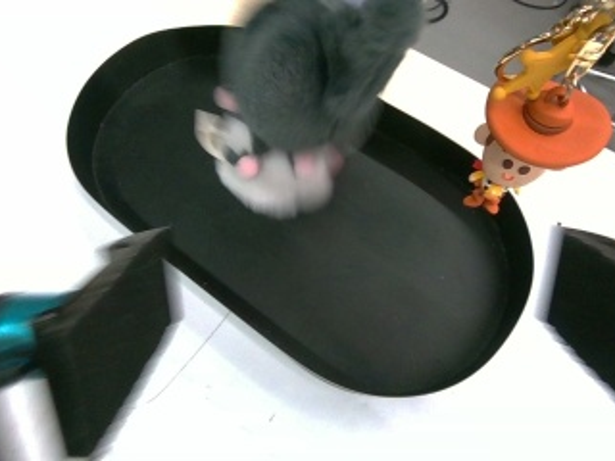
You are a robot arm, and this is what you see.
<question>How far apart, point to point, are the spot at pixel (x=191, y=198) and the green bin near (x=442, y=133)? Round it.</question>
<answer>Green bin not visible</answer>
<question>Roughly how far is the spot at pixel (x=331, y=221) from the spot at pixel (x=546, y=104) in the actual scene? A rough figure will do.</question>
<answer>144 millimeters</answer>
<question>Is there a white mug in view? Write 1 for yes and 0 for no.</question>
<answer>0</answer>
